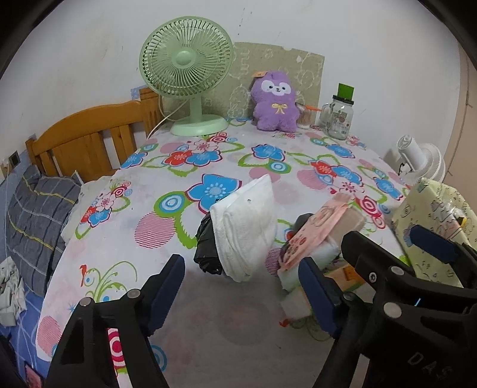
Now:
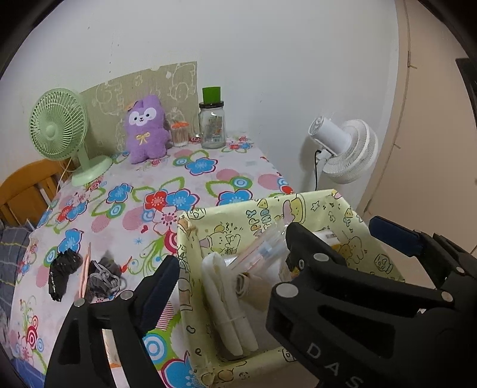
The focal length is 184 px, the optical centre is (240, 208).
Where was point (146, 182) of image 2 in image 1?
[295, 149]
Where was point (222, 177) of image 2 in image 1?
[365, 165]
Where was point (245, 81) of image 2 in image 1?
[358, 88]
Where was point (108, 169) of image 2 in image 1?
[227, 128]
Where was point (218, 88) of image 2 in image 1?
[352, 88]
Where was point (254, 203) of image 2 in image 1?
[439, 184]
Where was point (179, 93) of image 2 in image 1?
[305, 79]
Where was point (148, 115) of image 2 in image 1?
[283, 88]
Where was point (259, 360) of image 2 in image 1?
moved
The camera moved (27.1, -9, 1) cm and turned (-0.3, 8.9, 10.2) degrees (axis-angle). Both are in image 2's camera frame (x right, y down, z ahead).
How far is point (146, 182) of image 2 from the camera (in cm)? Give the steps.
In image 1: (295, 149)
Lens distortion: too large to triangulate
Estimated depth ≈ 40.3 cm
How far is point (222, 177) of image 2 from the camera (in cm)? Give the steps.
In image 1: (365, 165)
Lens distortion: too large to triangulate
Estimated depth ≈ 41.2 cm
